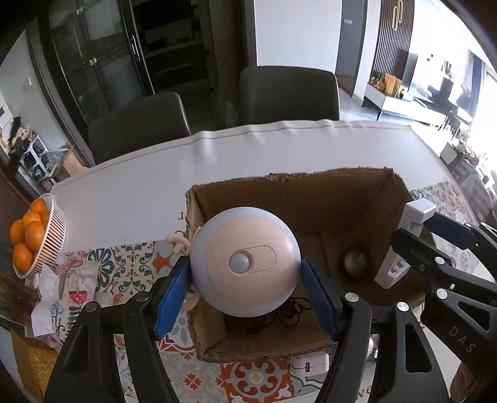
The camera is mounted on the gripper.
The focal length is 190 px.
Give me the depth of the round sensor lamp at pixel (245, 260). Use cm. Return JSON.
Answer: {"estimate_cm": 10.3}
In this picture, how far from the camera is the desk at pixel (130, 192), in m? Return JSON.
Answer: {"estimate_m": 0.384}
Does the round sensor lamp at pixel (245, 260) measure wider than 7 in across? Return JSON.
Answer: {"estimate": false}
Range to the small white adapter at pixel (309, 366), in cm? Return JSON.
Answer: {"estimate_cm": 16.3}
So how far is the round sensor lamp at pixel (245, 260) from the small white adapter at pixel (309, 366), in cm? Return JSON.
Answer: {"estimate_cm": 18.6}
